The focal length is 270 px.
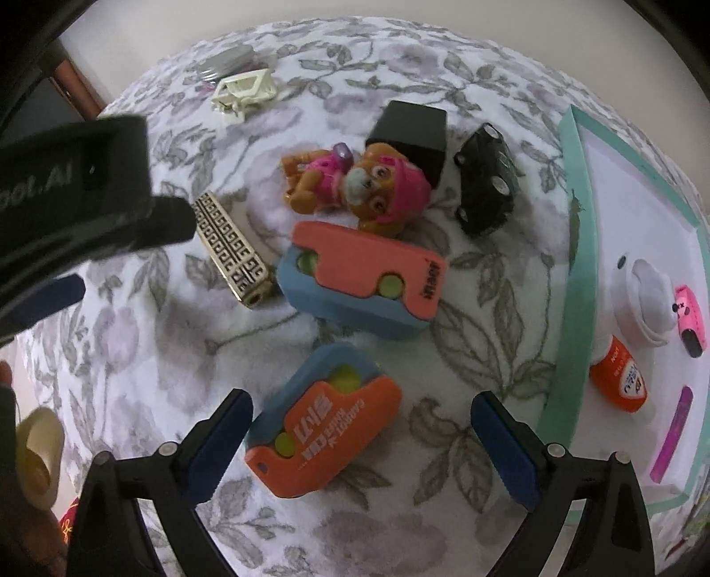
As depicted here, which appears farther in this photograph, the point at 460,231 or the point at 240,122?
the point at 240,122

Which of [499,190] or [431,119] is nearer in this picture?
[499,190]

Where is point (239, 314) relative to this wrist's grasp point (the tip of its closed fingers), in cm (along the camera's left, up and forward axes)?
(6.2, 3.6, 0.0)

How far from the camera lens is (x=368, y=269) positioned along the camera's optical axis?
0.109m

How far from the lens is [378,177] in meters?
0.108

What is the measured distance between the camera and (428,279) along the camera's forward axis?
0.350ft

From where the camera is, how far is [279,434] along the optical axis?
0.096m

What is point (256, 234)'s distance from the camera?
13.9 centimetres

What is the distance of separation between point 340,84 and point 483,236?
180 mm

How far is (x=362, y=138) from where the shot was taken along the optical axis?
152mm

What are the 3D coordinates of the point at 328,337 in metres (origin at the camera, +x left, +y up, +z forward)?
(0.014, -0.011, 0.124)

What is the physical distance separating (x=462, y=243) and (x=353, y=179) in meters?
0.064

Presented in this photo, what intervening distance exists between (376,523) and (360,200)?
14.9cm

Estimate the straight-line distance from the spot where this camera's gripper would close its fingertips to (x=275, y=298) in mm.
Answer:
61

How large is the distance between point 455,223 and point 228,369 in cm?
14.0

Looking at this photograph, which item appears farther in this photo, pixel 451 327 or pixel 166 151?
pixel 166 151

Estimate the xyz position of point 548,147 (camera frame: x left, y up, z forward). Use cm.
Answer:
(-14.9, 13.0, 14.7)

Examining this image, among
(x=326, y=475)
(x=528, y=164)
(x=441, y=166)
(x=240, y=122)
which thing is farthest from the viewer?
(x=240, y=122)

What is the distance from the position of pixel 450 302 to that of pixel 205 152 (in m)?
0.208

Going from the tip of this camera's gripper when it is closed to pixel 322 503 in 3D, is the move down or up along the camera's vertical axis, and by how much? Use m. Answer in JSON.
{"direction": "down", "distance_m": 0.054}

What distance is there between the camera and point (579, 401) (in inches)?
3.18

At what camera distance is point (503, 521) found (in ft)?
0.313

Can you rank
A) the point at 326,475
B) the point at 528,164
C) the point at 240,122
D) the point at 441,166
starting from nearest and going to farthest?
the point at 326,475
the point at 441,166
the point at 528,164
the point at 240,122

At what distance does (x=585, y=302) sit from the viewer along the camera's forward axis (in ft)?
0.320

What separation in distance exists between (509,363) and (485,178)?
0.089 metres

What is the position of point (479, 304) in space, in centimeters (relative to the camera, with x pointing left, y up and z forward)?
(-5.8, 0.4, 12.3)

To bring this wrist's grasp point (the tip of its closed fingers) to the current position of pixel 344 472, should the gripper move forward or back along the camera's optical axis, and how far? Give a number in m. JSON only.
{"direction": "back", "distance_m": 0.020}
